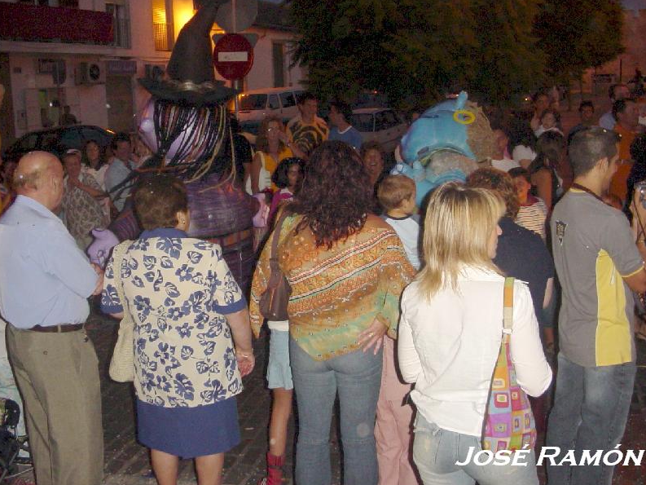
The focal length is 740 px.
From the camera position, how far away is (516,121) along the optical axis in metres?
7.79

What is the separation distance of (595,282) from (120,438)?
3.14 m

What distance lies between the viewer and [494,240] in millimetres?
2624

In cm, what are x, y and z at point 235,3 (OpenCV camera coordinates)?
(-100, -272, 841)

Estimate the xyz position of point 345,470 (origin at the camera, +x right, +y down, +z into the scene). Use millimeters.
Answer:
(108, 1076, 3476)

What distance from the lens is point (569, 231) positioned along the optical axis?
10.9 feet

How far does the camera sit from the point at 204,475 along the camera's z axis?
3.53 m

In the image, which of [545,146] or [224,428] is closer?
[224,428]

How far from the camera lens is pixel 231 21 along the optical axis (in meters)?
8.42

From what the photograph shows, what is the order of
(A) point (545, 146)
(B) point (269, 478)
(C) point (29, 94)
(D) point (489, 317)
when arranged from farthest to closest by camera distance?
(C) point (29, 94) > (A) point (545, 146) > (B) point (269, 478) > (D) point (489, 317)

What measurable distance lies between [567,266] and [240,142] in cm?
222

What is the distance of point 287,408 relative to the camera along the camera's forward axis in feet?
13.0

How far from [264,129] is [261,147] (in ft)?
0.57

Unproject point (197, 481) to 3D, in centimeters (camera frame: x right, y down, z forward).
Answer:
(-66, 126, 390)

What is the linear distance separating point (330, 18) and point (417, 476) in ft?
28.5

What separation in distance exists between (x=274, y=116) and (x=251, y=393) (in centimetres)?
305

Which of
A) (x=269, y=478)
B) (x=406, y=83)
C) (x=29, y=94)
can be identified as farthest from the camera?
(x=29, y=94)

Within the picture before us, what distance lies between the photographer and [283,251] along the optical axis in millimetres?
3358

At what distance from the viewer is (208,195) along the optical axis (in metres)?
4.45

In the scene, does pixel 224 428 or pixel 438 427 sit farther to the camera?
pixel 224 428

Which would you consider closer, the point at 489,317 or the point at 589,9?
the point at 489,317

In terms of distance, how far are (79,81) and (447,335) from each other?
77.1 ft

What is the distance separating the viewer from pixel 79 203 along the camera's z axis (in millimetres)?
7314
